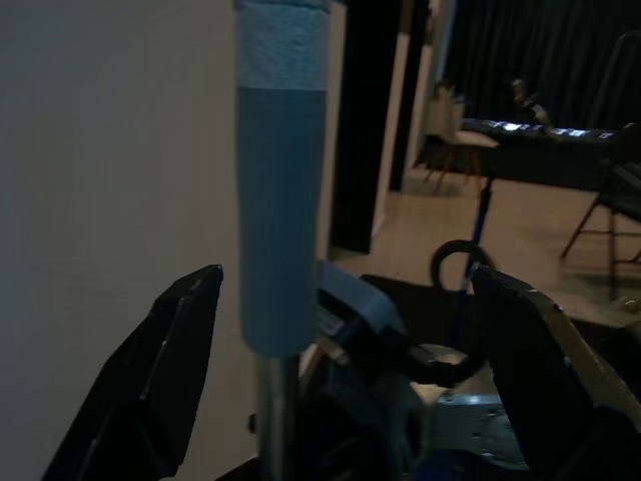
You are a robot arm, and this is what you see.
> Tell me the distance from the viewpoint to the handle at pixel (281, 201).
a: 6 inches b: 4 inches c: 2 inches d: 10 inches
b
> Estimate how far the handle at pixel (281, 201) lies from the spot at pixel (130, 381) in the physical scene.
a: 4 inches b: 7 inches c: 13 inches d: 2 inches
d
> closer to camera: the spot at pixel (293, 322) or the spot at pixel (130, 381)?
a: the spot at pixel (130, 381) b: the spot at pixel (293, 322)
a
> Find the real distance, not the image one, between the spot at pixel (241, 182) and the spot at pixel (292, 285).
a: 4 inches b: 1 inch c: 9 inches d: 2 inches
b
